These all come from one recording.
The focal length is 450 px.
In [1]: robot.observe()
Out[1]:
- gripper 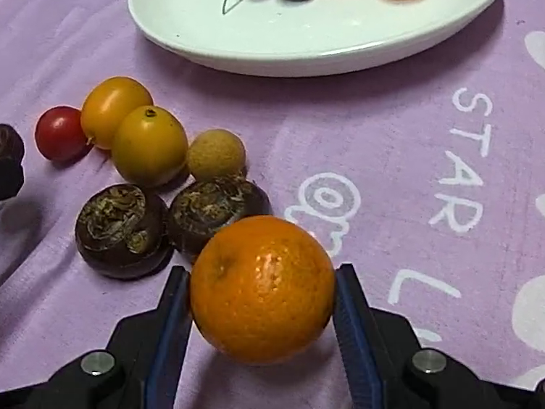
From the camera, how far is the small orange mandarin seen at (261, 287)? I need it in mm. 102 mm
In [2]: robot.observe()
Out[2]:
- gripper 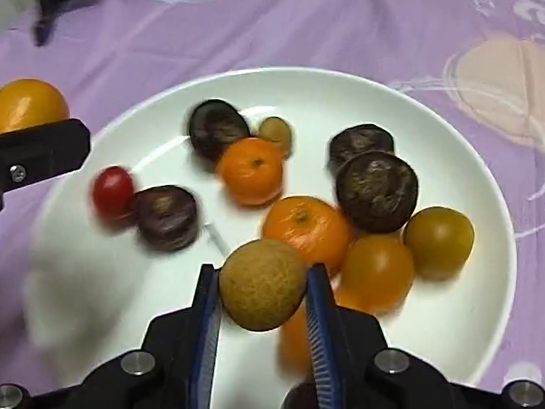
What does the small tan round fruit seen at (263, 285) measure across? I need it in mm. 23 mm
